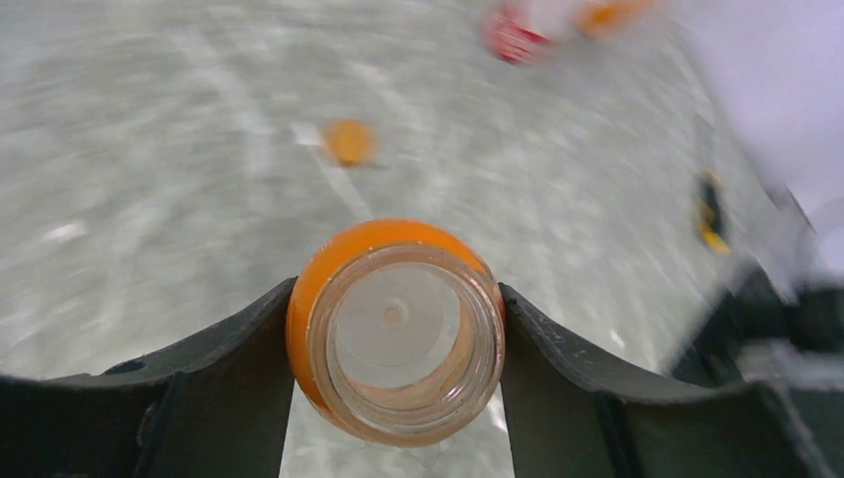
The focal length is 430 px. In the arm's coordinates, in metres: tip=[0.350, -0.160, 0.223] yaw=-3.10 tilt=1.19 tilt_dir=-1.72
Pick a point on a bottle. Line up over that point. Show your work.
Bottle: at (394, 338)
Going straight down, the gripper lands at: (403, 292)
Error right in the image ≈ -0.009 m
Error up in the image ≈ -0.016 m
Image right, in the arm's axes = (cos(yaw), sin(yaw)) = (cos(-3.10), sin(-3.10)) = (-0.999, -0.042)
Image up, in the arm's axes = (-sin(yaw), cos(yaw)) = (0.042, -0.999)
Move = error right × image right + error up × image up = -0.009 × (-0.999, -0.042) + (-0.016) × (0.042, -0.999) = (0.008, 0.016) m
Goal = tip + move = (0.350, -0.160) + (0.008, 0.016) = (0.358, -0.144) m
Length of the move = √(0.008² + 0.016²) = 0.018 m
Already lined up (within 0.02 m)? 0.018 < 0.02, so yes
